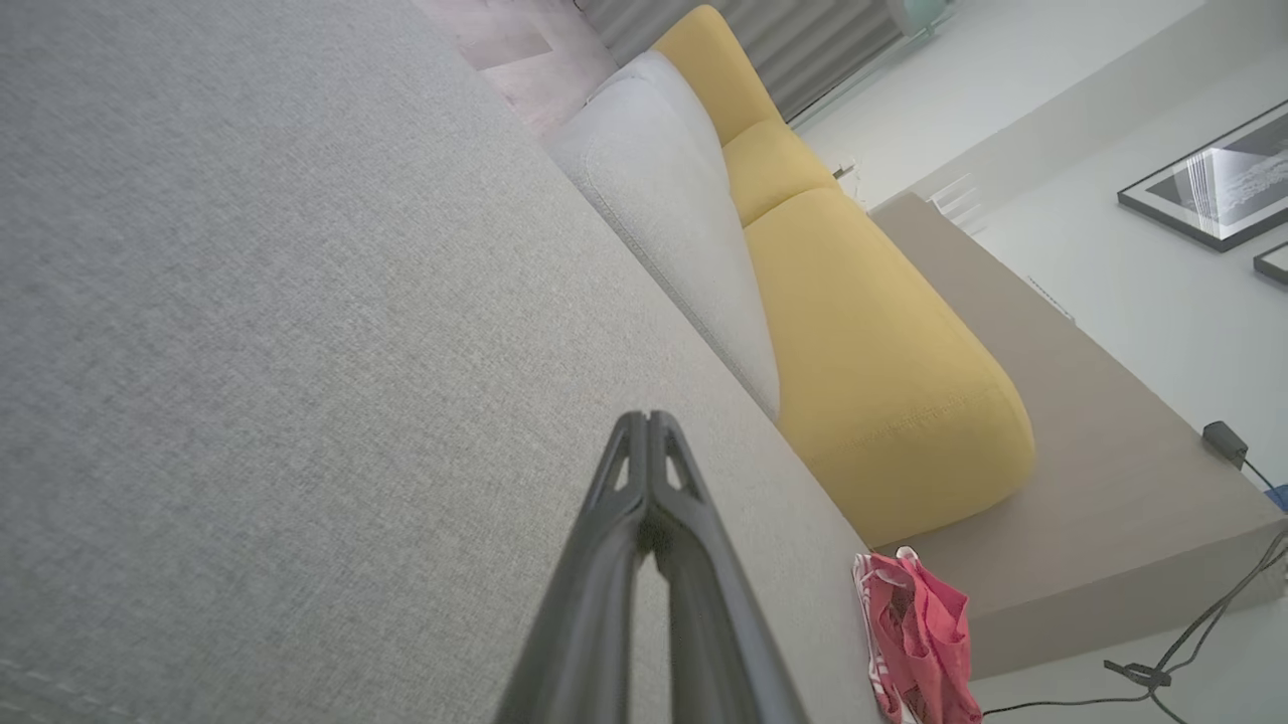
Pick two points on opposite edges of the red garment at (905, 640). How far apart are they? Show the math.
Physical span ≈ 8.9 cm
Opposite edges: (870, 646), (968, 631)
Span in the image = √((968 − 870)² + (646 − 631)²) = 99 px
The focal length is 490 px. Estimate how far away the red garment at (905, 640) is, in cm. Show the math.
Distance = focal length × physical span ÷ span in the image = 490 × 8.9 ÷ 99 = 44.1 cm
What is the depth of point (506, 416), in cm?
23.1
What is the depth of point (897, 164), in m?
1.970
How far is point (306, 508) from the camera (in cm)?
15.4
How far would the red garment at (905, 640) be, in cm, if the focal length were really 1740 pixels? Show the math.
Distance = focal length × physical span ÷ span in the image = 1740 × 8.9 ÷ 99 = 156.4 cm
